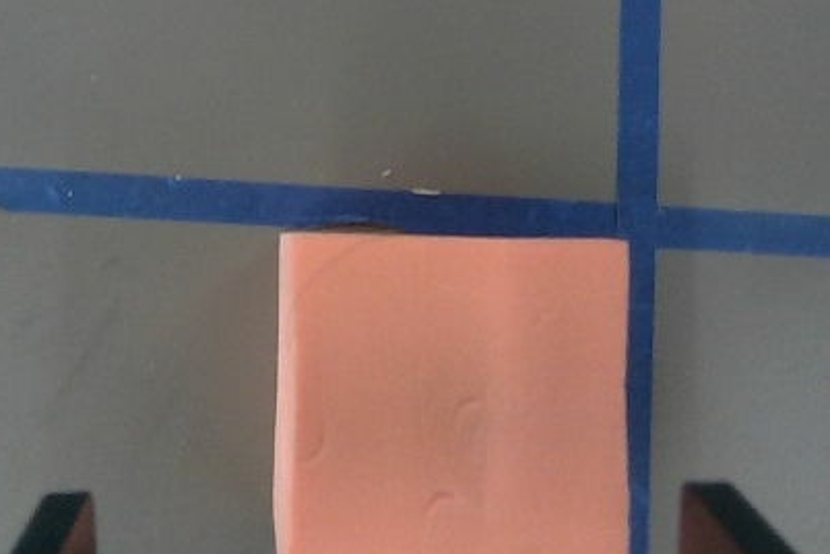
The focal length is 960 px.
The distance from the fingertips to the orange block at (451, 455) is 0.015 m.
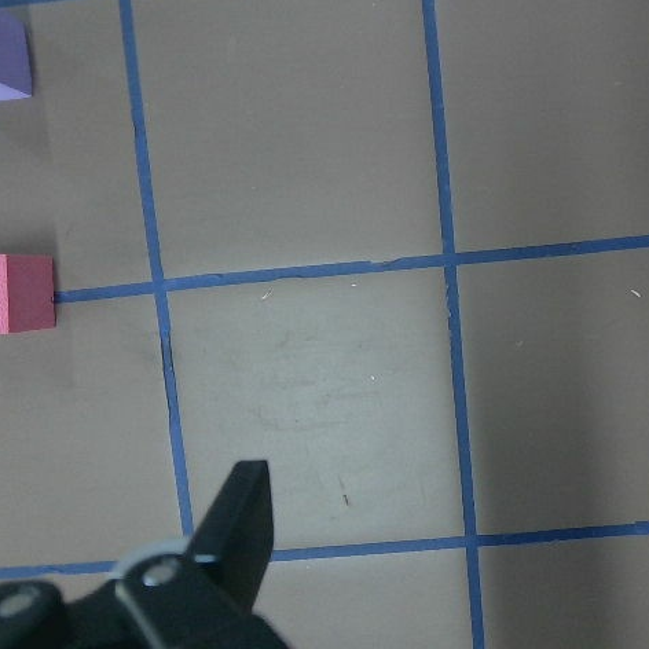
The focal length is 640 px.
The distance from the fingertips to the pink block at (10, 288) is 0.449 m.
